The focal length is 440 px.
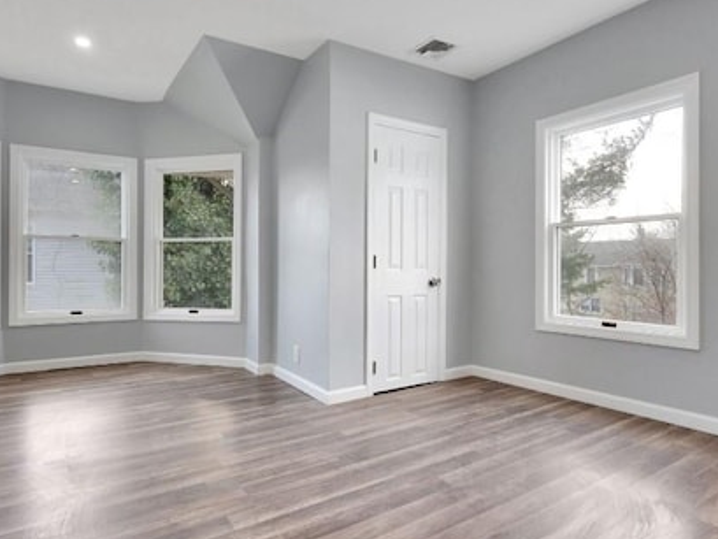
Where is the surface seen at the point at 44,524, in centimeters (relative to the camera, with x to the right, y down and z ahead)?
(-128, 103, 173)

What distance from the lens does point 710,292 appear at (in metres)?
2.87

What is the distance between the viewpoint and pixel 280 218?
4.09 m

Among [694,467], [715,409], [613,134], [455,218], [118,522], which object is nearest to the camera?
[118,522]

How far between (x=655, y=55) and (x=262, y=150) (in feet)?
10.3

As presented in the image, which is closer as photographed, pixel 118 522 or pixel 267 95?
pixel 118 522

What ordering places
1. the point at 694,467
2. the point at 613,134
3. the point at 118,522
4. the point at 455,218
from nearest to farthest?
the point at 118,522
the point at 694,467
the point at 613,134
the point at 455,218

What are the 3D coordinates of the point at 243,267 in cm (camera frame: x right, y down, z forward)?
(-122, -3, 454)

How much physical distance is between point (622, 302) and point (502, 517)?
6.87 feet

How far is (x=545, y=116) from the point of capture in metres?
3.71

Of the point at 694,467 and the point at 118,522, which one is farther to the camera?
the point at 694,467

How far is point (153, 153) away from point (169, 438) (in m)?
3.15

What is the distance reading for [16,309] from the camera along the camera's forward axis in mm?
4042

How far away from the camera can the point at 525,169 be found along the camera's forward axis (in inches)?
152

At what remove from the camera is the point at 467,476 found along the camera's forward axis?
2245 millimetres

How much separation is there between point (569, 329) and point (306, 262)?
7.02 ft

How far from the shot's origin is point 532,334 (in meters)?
3.83

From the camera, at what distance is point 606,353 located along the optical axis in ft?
11.0

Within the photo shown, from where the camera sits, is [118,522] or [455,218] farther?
[455,218]

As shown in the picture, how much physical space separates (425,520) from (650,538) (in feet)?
2.77

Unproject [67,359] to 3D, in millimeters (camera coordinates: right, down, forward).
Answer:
(-2948, 896, 4291)

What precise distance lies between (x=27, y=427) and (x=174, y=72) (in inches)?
121

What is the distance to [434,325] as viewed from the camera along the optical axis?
158 inches
